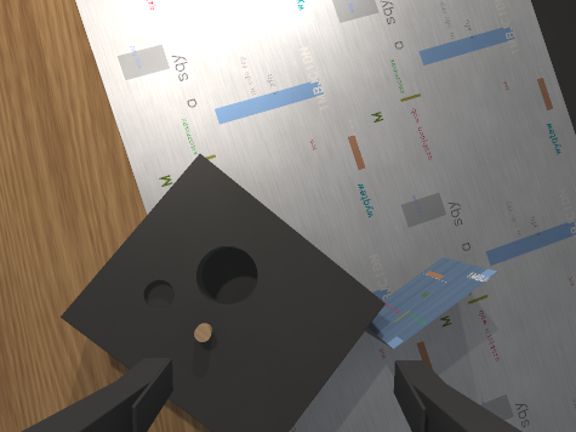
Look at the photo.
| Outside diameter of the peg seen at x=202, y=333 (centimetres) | 1 |
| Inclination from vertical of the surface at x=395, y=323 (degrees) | 11 |
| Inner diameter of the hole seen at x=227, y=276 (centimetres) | 3 |
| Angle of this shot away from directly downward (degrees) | 8 |
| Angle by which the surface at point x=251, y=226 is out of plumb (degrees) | 90 |
